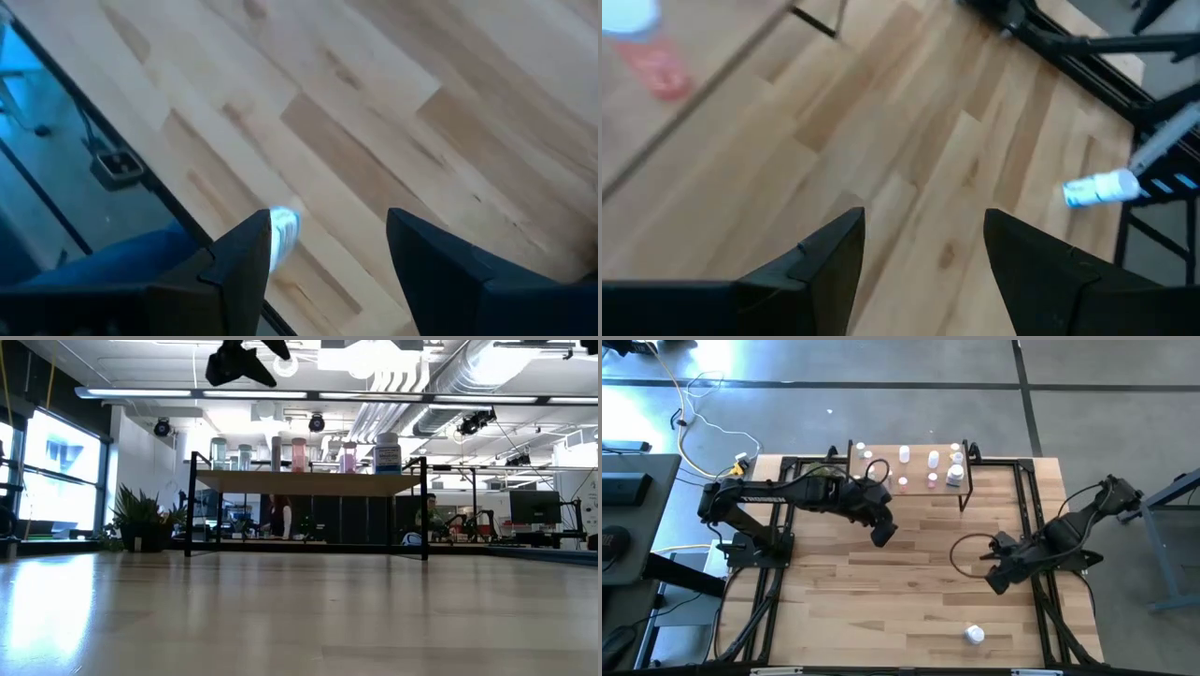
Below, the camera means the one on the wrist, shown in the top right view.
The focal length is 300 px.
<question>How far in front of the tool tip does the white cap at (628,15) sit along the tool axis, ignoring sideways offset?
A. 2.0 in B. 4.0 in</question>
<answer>A</answer>
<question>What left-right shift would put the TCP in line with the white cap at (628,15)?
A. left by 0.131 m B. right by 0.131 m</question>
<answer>A</answer>
